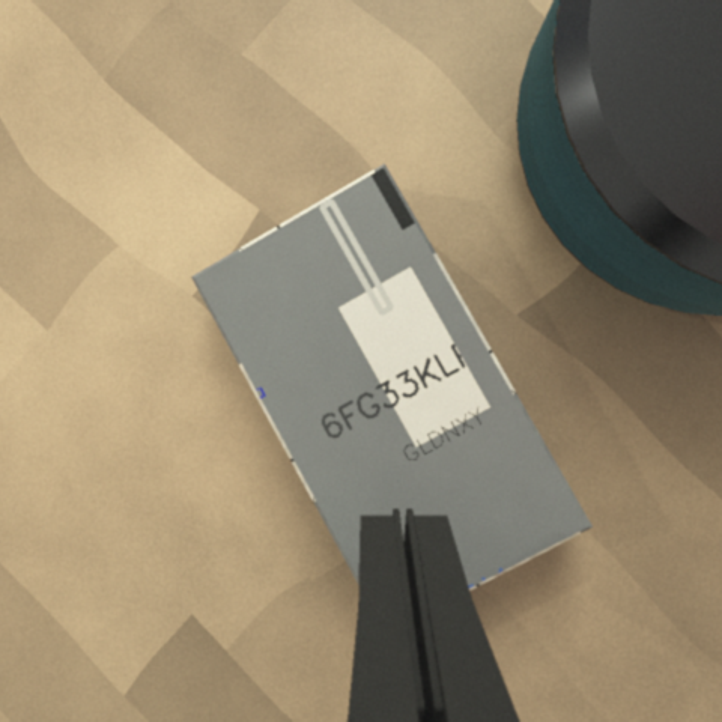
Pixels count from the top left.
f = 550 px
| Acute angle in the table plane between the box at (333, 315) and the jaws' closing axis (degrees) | 61 |
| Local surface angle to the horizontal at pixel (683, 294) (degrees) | 90 |
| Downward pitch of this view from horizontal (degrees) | 88 |
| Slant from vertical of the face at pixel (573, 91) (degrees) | 45 |
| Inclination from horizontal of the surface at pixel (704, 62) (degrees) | 0 |
